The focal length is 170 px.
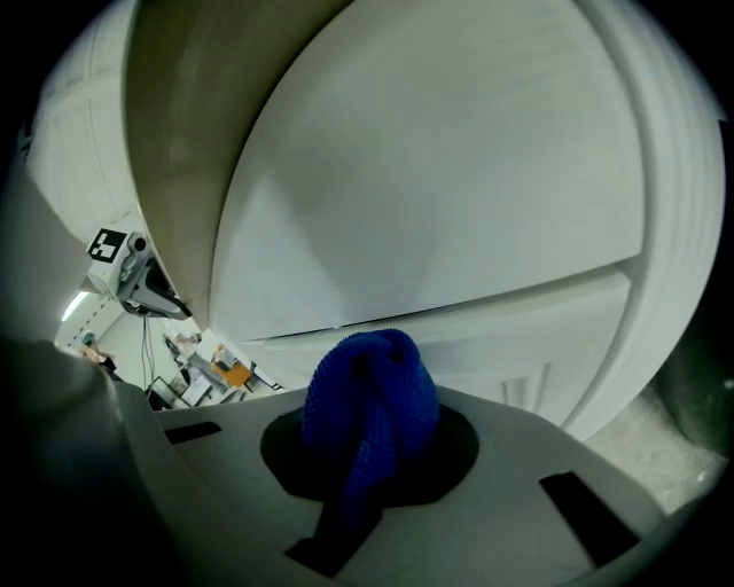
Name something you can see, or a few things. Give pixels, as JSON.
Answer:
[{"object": "bunched blue cloth", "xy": [369, 396]}]

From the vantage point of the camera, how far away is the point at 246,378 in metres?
1.626

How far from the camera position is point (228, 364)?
1.509 meters

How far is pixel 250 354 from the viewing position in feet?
1.065
